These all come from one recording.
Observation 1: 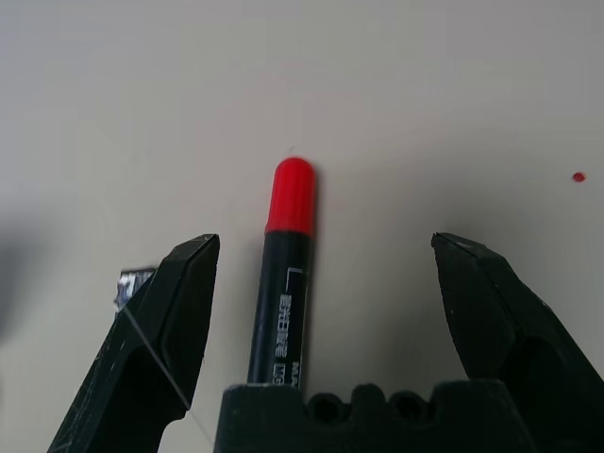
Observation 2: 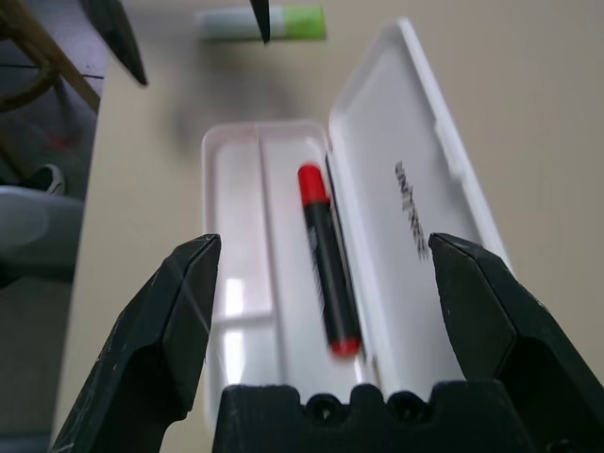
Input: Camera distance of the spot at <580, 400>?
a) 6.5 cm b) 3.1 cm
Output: a)
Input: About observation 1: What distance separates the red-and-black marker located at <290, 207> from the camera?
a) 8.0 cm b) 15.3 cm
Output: b)
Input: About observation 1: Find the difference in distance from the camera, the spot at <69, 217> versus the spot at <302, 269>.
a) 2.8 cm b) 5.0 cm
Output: a)
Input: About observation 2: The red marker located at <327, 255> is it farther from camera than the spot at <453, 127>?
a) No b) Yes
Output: b)
